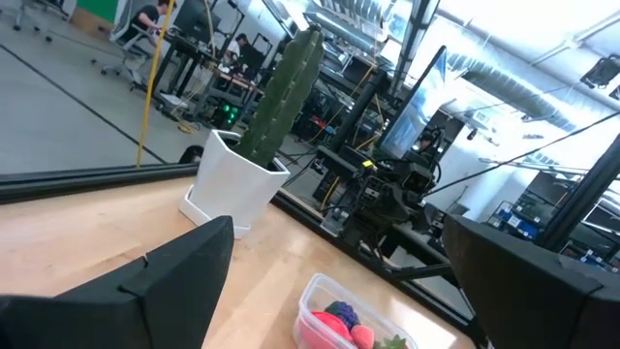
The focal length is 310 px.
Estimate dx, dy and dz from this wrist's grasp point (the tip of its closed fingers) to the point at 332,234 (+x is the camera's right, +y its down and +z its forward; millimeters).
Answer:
(40, 119, 659)

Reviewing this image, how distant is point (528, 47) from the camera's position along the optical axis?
355.2 centimetres

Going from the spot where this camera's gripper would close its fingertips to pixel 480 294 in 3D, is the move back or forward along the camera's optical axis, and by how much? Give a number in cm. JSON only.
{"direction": "back", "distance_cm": 2.2}

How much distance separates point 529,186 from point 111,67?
585.9cm

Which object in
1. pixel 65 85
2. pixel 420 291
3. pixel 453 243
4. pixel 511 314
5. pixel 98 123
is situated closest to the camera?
pixel 511 314

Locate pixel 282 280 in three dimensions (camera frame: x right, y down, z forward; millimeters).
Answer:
(-46, 158, 483)

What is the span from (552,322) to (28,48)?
174.75 inches

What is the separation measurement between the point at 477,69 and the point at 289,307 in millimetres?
4334

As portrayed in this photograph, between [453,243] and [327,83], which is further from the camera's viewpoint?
[327,83]

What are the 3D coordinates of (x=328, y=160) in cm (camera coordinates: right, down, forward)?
(6.5, -6.9, 124.5)

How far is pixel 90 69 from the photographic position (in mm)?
3693

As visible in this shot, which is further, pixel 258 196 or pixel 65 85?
pixel 65 85

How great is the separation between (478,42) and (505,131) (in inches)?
59.71

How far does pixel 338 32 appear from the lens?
4759 millimetres

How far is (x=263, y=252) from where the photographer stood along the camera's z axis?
0.527 metres

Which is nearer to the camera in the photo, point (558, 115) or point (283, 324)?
point (283, 324)

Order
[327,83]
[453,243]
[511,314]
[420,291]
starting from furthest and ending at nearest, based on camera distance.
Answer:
[327,83] > [420,291] > [453,243] > [511,314]

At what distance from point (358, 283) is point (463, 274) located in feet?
1.875

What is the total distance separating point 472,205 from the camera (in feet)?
15.196

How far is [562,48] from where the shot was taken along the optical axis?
3341 mm

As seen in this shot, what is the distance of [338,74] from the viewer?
16.037 ft

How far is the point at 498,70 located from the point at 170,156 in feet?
12.705

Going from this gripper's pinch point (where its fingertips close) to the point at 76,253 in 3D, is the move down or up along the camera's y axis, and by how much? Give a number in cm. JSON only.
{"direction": "down", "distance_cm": 5.6}

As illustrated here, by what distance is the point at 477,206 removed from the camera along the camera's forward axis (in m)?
4.609

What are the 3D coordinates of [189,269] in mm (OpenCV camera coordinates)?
(-30, 22, 77)

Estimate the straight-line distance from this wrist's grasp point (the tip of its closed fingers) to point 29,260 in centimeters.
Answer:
31.3

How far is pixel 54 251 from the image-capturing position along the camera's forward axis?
0.974ft
